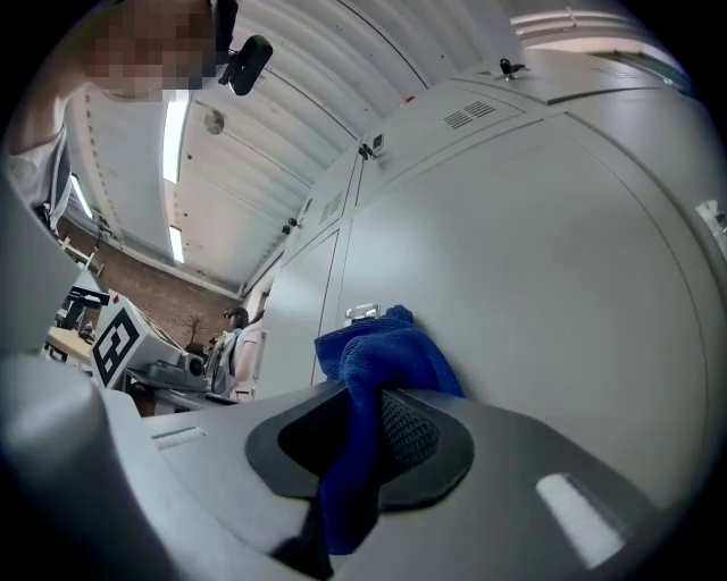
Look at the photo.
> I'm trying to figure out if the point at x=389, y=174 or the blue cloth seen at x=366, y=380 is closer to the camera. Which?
The blue cloth seen at x=366, y=380.
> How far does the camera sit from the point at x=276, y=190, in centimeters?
About 164.8 cm.
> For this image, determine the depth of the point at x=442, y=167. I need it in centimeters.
About 14.9 cm.
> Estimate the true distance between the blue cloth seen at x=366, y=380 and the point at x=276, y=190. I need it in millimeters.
About 2205 mm.
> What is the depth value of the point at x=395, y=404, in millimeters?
About 78 mm.
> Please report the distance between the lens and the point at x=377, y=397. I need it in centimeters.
About 9.4 cm.
